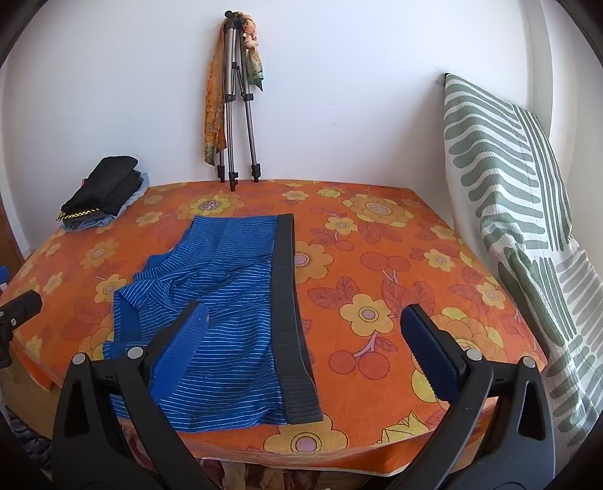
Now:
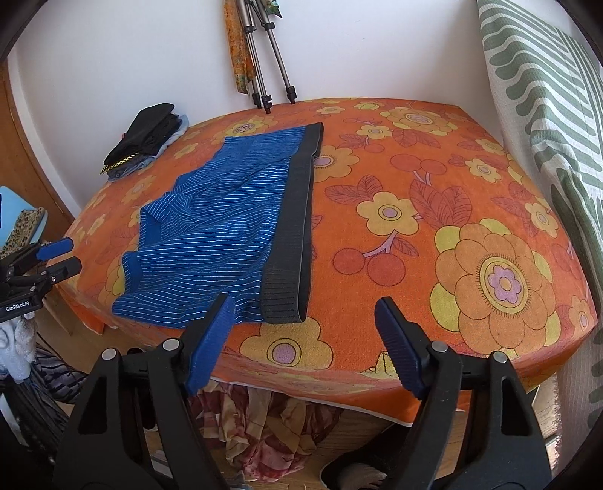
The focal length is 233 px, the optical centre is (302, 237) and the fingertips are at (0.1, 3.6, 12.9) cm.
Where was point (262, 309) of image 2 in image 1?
[287, 415]
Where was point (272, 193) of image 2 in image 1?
[258, 294]
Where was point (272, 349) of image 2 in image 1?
[295, 443]
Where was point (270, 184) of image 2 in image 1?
[254, 284]
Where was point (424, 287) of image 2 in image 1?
[405, 374]
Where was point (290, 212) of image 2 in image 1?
[281, 316]
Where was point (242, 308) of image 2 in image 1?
[262, 414]
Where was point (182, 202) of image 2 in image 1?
[160, 291]
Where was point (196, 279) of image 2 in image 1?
[201, 385]
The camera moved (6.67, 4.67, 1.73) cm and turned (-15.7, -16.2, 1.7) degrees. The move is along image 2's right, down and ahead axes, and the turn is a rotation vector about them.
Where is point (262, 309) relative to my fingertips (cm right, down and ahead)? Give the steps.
Same point in image 1: (287, 415)
Lens distortion: large, but it has little effect on this depth
Without the rotation = (287, 415) rotated by (15.7, 16.2, -1.7) degrees = (355, 332)
Shift in x = 355 - 262 = 93 px
Pixels from centre = 355 - 302 = 53 px
Depth = (focal length · move right - pixels from centre · move ahead) / shift = (233 · 6.67 - 53 · 1.73) / 93 = (1554.11 - 91.69) / 93 = 1462.42 / 93 = 15.7 cm
Right of the camera ≈ -2.9 cm
Down from the camera ≈ 5.0 cm
From the fingertips = (right, down, depth) - fingertips = (-2.9, 5.0, 15.7) - (0.1, 3.6, 12.9) = (-3.0, 1.4, 2.8) cm
Between the fingers? no
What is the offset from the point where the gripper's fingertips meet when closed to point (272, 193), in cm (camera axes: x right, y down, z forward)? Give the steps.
Same point in image 1: (258, 294)
Lens distortion: small
Without the rotation = (258, 294) rotated by (15.7, 16.2, -1.7) degrees = (326, 229)
Shift in x = 326 - 272 = 54 px
Pixels from centre = 326 - 302 = 24 px
Depth = (focal length · move right - pixels from centre · move ahead) / shift = (233 · 6.67 - 24 · 1.73) / 54 = (1554.11 - 41.52) / 54 = 1512.59 / 54 = 28.0 cm
Right of the camera ≈ -3.8 cm
Down from the camera ≈ -5.5 cm
From the fingertips = (right, down, depth) - fingertips = (-3.8, -5.5, 28.0) - (0.1, 3.6, 12.9) = (-3.9, -9.1, 15.1) cm
Between the fingers? no
